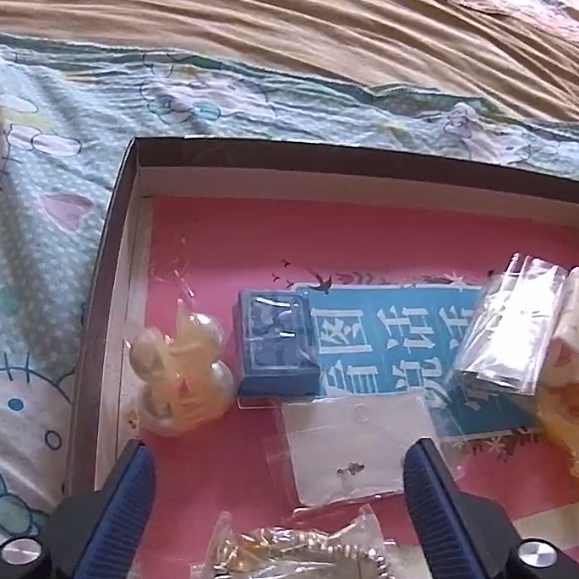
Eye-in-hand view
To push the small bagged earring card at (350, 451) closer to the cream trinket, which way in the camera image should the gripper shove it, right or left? Left.
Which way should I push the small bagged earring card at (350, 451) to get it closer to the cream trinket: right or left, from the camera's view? Left.
